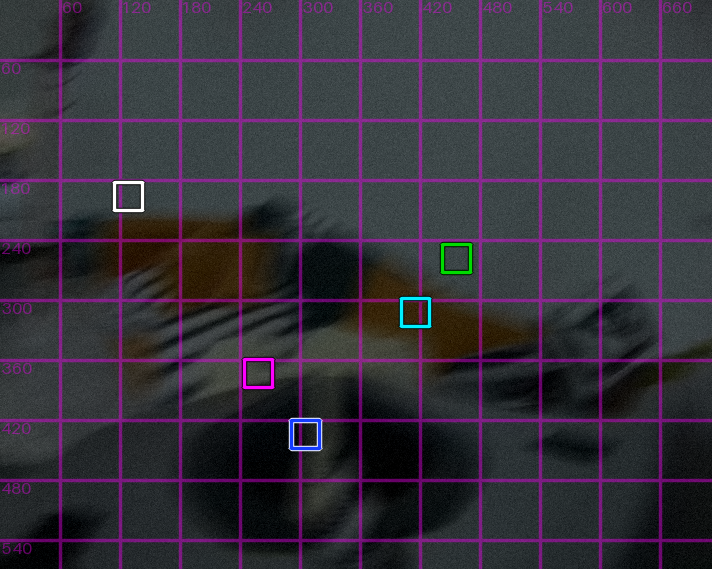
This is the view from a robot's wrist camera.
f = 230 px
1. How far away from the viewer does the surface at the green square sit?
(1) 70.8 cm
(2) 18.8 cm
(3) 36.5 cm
1
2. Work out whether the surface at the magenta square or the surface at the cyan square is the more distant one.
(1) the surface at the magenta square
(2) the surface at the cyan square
2
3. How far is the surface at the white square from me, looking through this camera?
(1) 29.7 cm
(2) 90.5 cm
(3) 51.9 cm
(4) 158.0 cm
2
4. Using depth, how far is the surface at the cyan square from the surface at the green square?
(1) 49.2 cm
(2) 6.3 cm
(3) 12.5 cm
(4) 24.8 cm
4
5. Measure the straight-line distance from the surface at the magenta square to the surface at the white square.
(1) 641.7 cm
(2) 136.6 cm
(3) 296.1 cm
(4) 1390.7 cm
2
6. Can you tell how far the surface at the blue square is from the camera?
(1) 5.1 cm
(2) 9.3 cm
2
